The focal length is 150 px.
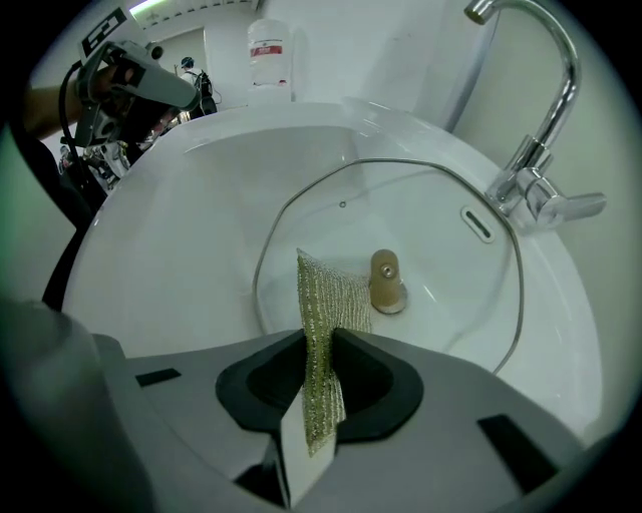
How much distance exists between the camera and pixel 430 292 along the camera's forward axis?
0.670 ft

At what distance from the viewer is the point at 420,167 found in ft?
0.596

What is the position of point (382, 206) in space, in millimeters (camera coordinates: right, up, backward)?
(112, 88, -261)

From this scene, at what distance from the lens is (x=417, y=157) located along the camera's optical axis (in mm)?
184

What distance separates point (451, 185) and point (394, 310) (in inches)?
7.34

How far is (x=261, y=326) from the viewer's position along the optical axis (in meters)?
0.172

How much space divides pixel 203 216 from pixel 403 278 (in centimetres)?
32.9

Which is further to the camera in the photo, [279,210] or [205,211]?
[279,210]

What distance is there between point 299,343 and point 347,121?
1.446 feet

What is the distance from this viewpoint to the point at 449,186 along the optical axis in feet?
0.512

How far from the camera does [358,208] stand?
288mm

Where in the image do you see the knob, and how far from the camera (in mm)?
[386,282], 162 mm

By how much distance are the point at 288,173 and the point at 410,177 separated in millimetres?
220

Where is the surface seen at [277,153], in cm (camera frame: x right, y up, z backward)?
(-8.4, 18.9, -24.8)

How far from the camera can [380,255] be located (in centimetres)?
19.1

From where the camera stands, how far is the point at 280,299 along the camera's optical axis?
193 millimetres

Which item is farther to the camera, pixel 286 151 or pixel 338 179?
pixel 338 179

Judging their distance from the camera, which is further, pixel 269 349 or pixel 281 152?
pixel 281 152
